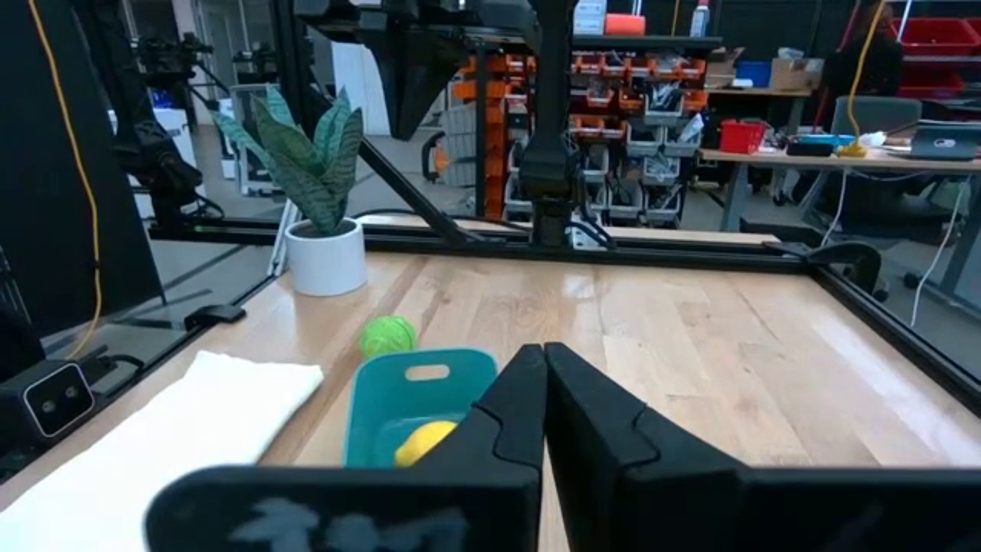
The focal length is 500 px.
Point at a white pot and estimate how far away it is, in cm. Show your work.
Location: (328, 269)
Edges: (289, 260), (364, 255)
Size in pixels = √((364 − 289)² + (260 − 255)²) = 75 px
True size ≈ 9.0 cm
Depth = focal length × true size / size in pixels = 500 × 9.0 / 75 = 60.0 cm
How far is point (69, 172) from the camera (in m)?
2.085
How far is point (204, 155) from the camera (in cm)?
395.8
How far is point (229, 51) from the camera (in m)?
4.353
